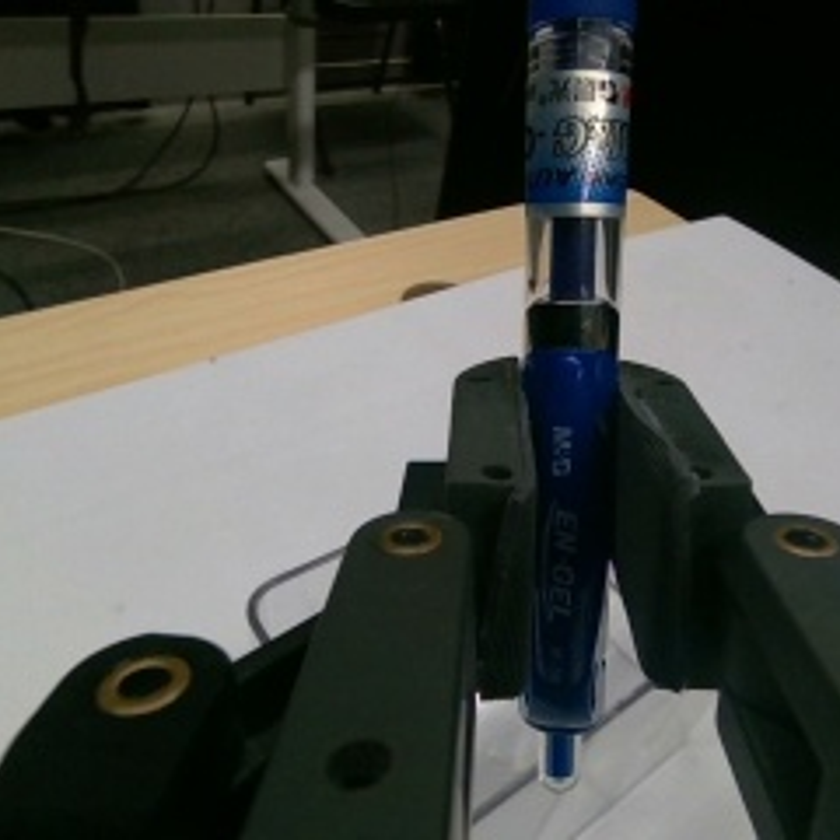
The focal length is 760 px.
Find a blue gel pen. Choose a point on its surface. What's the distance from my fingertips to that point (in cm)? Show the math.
Where the fingertips would meet: pixel (579, 434), depth ≈ 11.2 cm
Blue gel pen: pixel (586, 278), depth ≈ 10.2 cm
Ahead = object depth - fingertip depth = 10.2 - 11.2 = -1.0 cm
Right of the fingertips ≈ 0.0 cm
Down from the fingertips ≈ -2.1 cm
Total distance = √(ahead² + right² + down²) = √((-1.0)² + 0.0² + (-2.1)²) = 2.3 cm
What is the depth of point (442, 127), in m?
2.175
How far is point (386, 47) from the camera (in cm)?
211.9
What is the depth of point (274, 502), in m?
0.299
